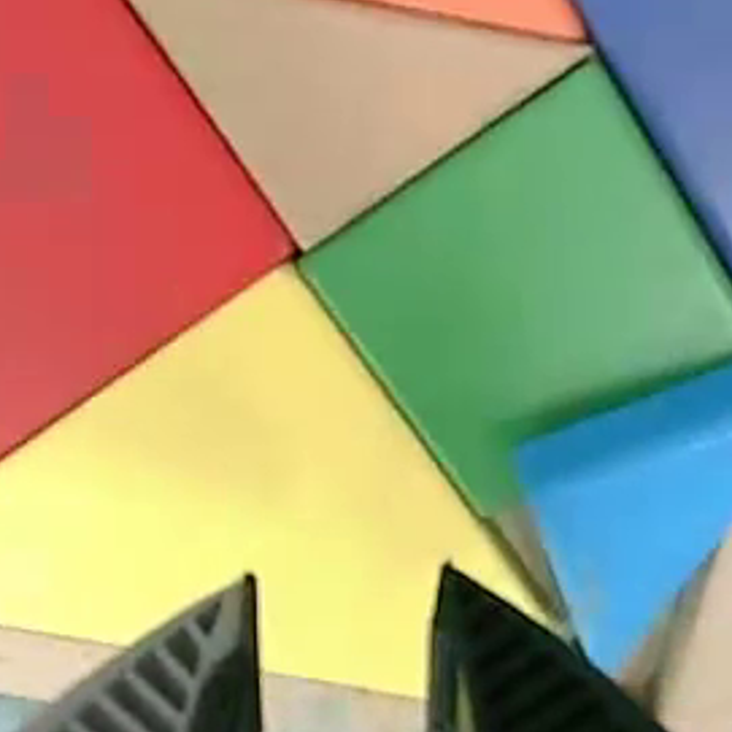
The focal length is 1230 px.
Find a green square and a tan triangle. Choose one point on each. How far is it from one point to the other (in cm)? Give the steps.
Green square: pixel (536, 284), depth ≈ 12.2 cm
Tan triangle: pixel (336, 98), depth ≈ 11.6 cm
Difference across the image ≈ 2.6 cm
Depth difference = 12.2 - 11.6 = 0.6 cm
Distance = √(difference across the image² + depth difference²) = √(2.6² + 0.6²) = 2.7 cm
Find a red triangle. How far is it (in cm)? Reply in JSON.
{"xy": [36, 206], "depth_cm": 12.4}
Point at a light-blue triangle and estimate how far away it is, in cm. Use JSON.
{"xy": [638, 487], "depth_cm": 12.5}
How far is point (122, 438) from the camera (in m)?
0.136
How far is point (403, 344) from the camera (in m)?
0.125
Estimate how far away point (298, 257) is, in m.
0.126
